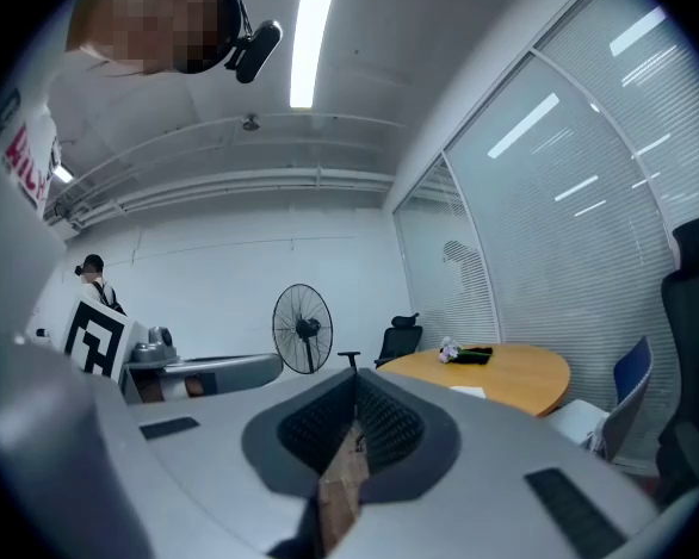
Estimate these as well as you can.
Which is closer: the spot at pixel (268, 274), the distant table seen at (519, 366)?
The distant table seen at (519, 366)

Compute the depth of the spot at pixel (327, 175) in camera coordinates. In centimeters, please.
199.7 centimeters

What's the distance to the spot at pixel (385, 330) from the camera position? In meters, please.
2.036 meters

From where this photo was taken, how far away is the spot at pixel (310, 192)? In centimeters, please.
250.1 centimeters

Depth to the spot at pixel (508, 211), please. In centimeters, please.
87.2 centimeters

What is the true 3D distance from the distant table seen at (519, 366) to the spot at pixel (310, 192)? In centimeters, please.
291.4 centimeters

